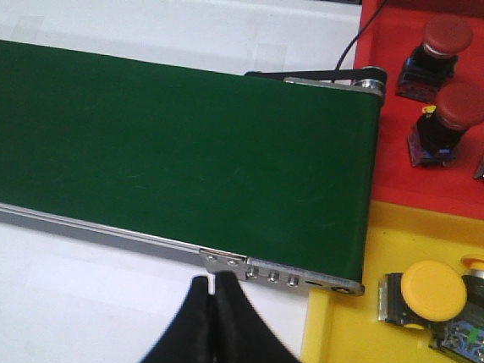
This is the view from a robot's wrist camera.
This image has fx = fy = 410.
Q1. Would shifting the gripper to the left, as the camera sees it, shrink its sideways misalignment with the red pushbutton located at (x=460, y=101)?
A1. no

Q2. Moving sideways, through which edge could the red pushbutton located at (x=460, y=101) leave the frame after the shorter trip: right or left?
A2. right

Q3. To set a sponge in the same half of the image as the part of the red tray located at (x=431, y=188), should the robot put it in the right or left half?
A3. right

